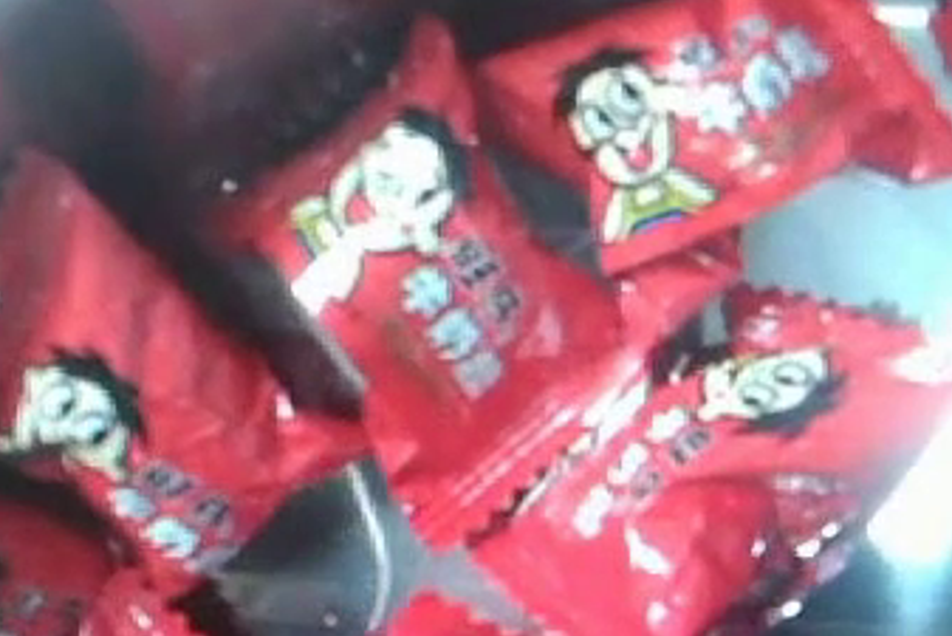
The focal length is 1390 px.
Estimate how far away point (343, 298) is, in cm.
12.0
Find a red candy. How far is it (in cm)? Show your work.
Position in the image: (704, 103)
Edges: (590, 213), (869, 7)
Apparent span = √((869 - 590)² + (213 - 7)²) = 347 px
Real span ≈ 2.8 cm
Distance from the camera = focal length × real span / apparent span = 1390 × 2.8 / 347 = 11.2 cm
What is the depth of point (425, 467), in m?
0.132
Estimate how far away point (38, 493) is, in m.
0.131
